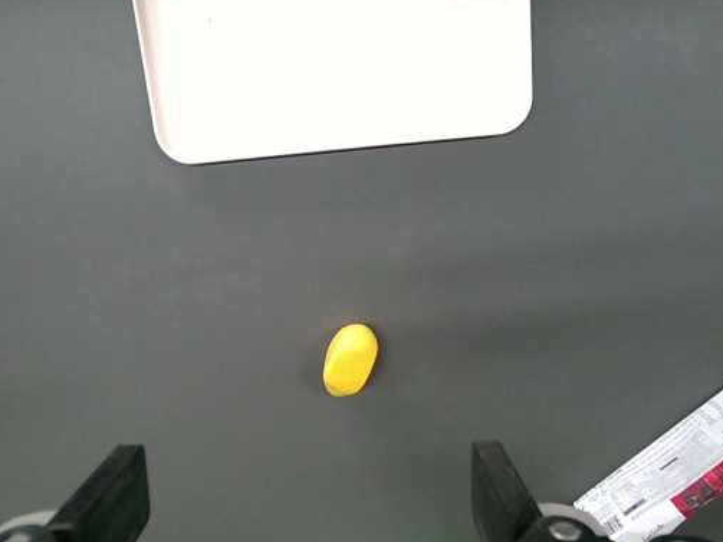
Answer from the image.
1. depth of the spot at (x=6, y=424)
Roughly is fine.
Around 0.62m.
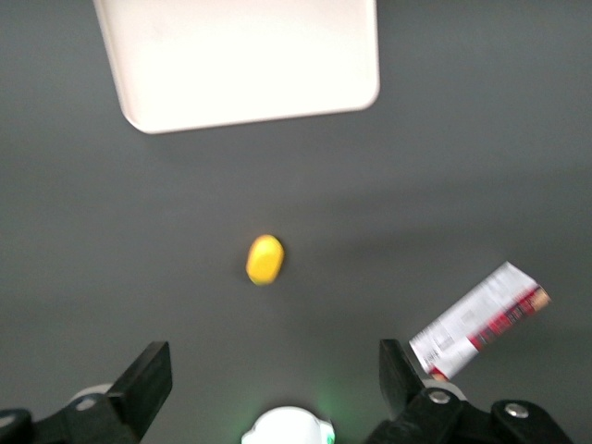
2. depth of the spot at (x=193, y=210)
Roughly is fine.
Around 0.58m.
